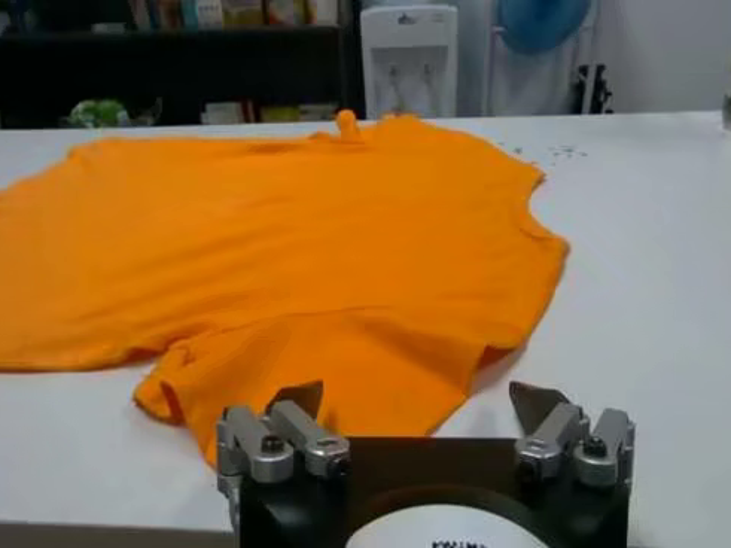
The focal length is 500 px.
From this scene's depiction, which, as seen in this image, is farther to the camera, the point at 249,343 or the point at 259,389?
the point at 249,343

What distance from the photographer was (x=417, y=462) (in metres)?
0.156

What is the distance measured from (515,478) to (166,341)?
0.691 feet

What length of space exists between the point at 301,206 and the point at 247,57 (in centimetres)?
173.7

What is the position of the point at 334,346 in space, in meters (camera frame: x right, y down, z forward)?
(-0.016, 0.039, 0.268)

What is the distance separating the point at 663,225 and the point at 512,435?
251 millimetres

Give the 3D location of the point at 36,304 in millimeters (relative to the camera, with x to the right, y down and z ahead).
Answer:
(-214, 20, 332)

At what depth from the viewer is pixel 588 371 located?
0.787 feet

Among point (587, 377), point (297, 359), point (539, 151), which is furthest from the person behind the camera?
point (539, 151)

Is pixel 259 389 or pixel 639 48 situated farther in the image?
pixel 639 48

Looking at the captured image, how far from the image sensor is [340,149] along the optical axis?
0.567 metres

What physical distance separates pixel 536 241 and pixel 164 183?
375 mm

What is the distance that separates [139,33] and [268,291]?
1801 mm

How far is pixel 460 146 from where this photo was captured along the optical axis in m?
0.541

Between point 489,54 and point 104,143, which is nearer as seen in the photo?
point 104,143

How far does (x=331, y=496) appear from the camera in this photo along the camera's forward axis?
0.472 ft

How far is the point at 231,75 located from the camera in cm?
198.2

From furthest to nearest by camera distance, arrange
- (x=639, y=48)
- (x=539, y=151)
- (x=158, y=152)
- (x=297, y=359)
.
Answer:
(x=639, y=48)
(x=158, y=152)
(x=539, y=151)
(x=297, y=359)

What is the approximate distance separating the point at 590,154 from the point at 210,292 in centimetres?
41.5

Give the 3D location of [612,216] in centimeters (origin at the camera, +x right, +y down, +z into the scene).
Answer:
(19.9, -4.6, 38.6)

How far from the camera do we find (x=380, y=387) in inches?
9.39

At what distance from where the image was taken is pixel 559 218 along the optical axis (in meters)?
0.390

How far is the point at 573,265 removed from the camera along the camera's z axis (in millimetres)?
325
